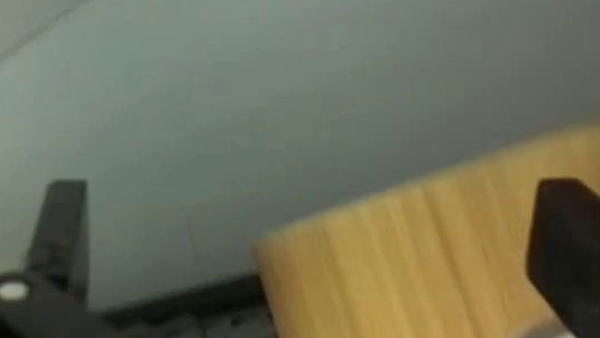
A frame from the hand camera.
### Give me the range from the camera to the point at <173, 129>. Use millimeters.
1065

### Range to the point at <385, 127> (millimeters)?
907

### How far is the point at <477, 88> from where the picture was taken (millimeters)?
847

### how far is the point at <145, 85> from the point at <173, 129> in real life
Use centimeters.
7.4

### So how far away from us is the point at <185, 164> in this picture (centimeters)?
106.2

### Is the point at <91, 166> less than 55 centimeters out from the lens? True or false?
false

